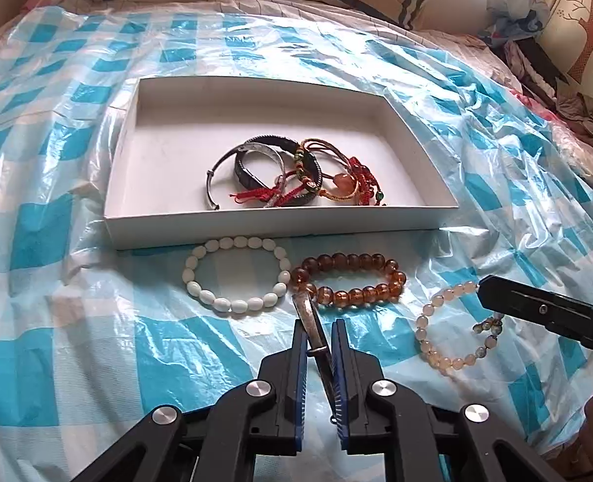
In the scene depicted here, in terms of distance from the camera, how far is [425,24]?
0.951 meters

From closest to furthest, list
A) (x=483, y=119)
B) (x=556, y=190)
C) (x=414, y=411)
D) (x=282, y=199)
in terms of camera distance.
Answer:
(x=414, y=411)
(x=282, y=199)
(x=556, y=190)
(x=483, y=119)

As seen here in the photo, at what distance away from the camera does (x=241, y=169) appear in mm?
247

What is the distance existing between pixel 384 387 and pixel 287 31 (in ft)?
2.343

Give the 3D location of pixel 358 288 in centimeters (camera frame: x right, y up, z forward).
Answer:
(4.4, -3.4, 21.5)

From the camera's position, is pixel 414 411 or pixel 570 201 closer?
pixel 414 411

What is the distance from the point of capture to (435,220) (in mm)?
268

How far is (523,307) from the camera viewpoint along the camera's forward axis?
0.140 m

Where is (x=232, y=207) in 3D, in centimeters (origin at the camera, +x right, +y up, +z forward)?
(-4.9, 2.6, 23.2)

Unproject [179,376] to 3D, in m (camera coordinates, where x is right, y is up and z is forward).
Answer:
(-0.058, -0.066, 0.132)

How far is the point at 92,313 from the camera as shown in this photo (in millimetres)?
137

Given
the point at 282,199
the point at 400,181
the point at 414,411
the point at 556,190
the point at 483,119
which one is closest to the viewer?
the point at 414,411

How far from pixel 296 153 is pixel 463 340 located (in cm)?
20.7

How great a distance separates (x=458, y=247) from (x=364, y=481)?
233 mm

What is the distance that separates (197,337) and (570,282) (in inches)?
15.60

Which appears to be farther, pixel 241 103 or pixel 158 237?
pixel 241 103

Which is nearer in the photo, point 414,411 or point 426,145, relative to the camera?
point 414,411

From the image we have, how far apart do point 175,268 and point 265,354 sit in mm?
81

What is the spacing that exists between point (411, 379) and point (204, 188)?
20.5 cm

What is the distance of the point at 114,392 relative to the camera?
11.5cm

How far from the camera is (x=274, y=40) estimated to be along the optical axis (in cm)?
52.3

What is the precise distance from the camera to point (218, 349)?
154 mm

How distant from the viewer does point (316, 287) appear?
0.206 m
